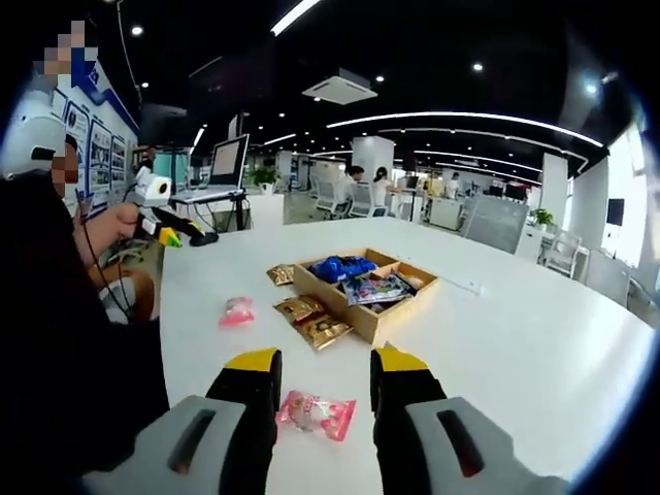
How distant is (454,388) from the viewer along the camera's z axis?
18.3cm

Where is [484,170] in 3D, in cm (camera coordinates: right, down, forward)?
(445.8, -228.0, 462.7)

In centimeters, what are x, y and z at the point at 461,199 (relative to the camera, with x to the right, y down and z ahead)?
(353.2, -135.3, 477.3)

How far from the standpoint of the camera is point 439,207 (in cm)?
497.9

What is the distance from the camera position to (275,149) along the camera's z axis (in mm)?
5286

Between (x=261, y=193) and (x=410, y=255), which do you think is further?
(x=261, y=193)

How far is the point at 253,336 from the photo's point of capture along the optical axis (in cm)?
26.5

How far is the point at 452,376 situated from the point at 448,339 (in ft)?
0.25

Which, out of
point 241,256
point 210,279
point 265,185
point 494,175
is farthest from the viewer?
point 494,175

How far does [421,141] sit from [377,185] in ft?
11.97

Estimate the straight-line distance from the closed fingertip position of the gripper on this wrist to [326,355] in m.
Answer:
0.14

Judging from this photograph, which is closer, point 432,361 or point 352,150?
point 432,361

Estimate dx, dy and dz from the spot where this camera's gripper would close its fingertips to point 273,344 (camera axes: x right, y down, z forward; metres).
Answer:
(-0.079, 0.065, 0.128)

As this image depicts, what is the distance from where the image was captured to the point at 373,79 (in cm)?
253.8

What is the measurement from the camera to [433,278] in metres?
0.38

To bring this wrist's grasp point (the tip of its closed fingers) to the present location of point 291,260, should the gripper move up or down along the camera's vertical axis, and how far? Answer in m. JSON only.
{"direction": "up", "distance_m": 0.033}

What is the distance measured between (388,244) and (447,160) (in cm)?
603.7

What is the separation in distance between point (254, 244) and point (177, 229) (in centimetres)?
27.2

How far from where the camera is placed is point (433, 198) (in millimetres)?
4999

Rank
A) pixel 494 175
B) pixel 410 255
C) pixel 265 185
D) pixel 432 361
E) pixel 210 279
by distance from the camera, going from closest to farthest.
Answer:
pixel 432 361, pixel 210 279, pixel 410 255, pixel 265 185, pixel 494 175

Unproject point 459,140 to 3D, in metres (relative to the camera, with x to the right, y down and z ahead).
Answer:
(3.659, -3.044, 4.580)

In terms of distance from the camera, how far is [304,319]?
300 mm

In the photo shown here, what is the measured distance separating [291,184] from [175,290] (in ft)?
17.70

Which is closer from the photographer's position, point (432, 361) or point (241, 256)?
point (432, 361)

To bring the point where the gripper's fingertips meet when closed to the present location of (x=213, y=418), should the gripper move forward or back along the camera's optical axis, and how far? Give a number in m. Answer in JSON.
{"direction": "back", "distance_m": 0.083}

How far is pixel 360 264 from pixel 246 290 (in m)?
0.21

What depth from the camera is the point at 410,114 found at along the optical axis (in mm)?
3440
